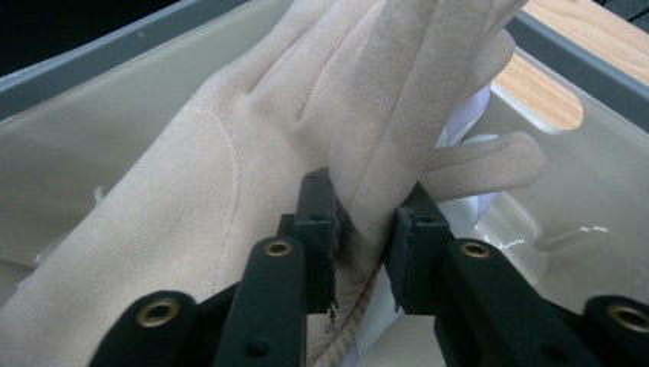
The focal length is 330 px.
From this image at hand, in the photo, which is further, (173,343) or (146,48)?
(146,48)

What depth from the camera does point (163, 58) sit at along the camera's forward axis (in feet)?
0.49

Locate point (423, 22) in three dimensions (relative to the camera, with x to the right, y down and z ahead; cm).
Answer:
(2.1, -3.4, 6.8)

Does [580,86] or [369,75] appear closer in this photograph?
[369,75]

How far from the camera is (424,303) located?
0.08 metres

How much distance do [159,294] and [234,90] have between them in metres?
0.09

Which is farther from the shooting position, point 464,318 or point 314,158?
point 314,158

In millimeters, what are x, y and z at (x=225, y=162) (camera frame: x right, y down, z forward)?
(-35, -8, 119)

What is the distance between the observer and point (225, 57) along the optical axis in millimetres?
165

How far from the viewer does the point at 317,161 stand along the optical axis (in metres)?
0.13

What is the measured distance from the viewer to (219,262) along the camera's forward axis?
108 mm

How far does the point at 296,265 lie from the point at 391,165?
0.03 m

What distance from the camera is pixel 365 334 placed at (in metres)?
0.10

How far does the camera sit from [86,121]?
0.487 ft

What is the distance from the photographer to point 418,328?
0.16 m

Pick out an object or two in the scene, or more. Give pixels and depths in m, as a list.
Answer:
- glossy tray (553, 230): 0.169 m

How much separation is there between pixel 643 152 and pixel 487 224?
7.4cm

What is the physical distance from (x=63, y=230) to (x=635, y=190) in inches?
10.57
